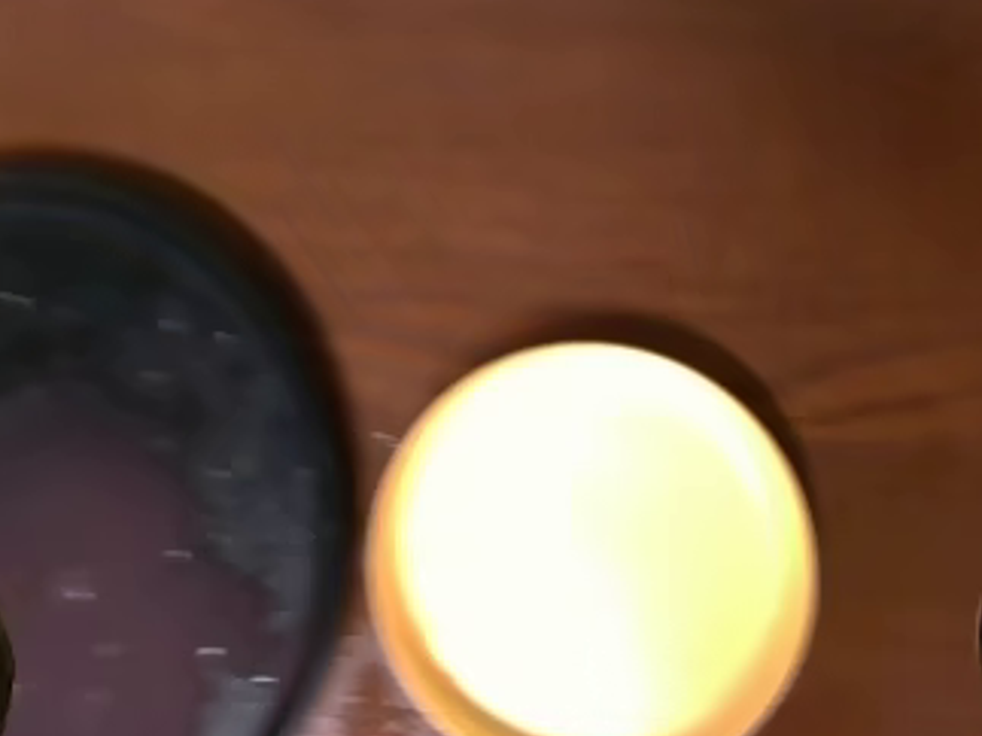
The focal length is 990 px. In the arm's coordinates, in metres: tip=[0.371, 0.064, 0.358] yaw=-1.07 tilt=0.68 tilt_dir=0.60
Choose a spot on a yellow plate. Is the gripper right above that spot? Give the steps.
Yellow plate: at (591, 552)
Spot straight below the gripper: (531, 553)
Gap right in the image: about 0.027 m
Gap up in the image: about 0.001 m
Image right, in the arm's axes = (cos(yaw), sin(yaw)) = (cos(-1.07), sin(-1.07)) = (0.480, -0.877)
Image up, in the arm's axes = (-sin(yaw), cos(yaw)) = (0.877, 0.480)
Move = gap right * image right + gap up * image up = 0.027 * (0.480, -0.877) + 0.001 * (0.877, 0.480) = (0.014, -0.023) m
Goal = tip + move = (0.371, 0.064) + (0.014, -0.023) = (0.385, 0.041) m
Length of the move = sqrt(0.014^2 + (-0.023)^2) = 0.027 m
Lined up (within 0.02 m)? 0.027 >= 0.02, so no
